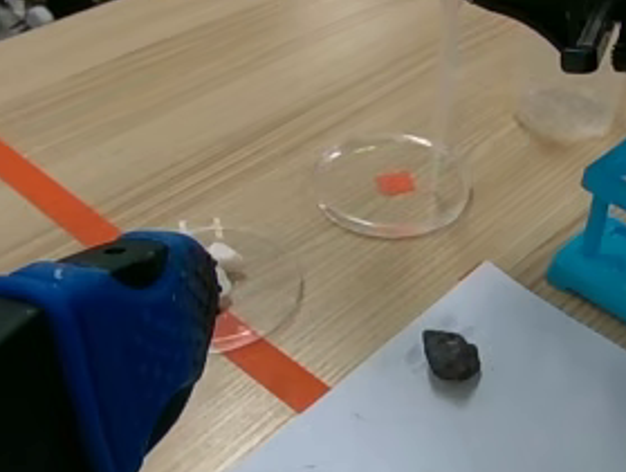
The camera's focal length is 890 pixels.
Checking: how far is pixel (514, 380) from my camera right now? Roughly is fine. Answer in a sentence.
The distance from the camera to pixel (514, 380) is 40 cm.
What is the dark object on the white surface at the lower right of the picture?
It is a dark grey lump that looks like a small rock.
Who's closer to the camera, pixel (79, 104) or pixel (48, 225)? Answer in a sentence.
Of pixel (79, 104) and pixel (48, 225), the lower depth value goes to pixel (48, 225).
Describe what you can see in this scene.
Clear round dishes sit on a light wood-grain table with a strip of orange tape across it. A dark rock-like lump rests on a white sheet, and part of a bright blue plastic stand shows at the right edge. A blue and black gripper reaches in from the left, with another black part at the top right.
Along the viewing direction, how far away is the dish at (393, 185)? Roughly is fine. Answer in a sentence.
The range from the camera to the dish at (393, 185) is 52 cm.
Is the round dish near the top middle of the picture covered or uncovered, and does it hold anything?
Uncovered, with a small orange-red piece visible
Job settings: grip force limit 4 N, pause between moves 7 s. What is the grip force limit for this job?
The grip force limit is 4 N.
